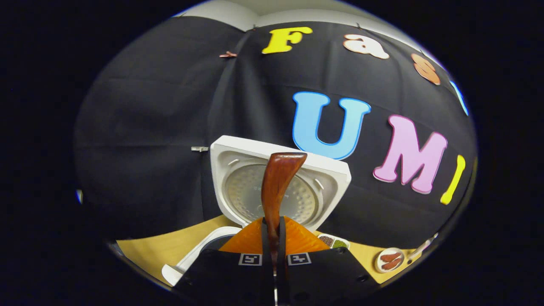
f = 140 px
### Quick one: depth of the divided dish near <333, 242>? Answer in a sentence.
That's 39.9 cm.

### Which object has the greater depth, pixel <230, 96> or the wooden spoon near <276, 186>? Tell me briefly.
Probably pixel <230, 96>.

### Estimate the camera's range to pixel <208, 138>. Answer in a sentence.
Its depth is about 68.0 cm.

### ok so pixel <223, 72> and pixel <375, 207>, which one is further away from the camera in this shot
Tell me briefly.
Looks like pixel <223, 72>.

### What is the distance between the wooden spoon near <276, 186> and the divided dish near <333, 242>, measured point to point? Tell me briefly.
Approximately 52.7 cm.

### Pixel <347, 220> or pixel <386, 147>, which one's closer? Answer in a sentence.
Pixel <386, 147> is nearer.

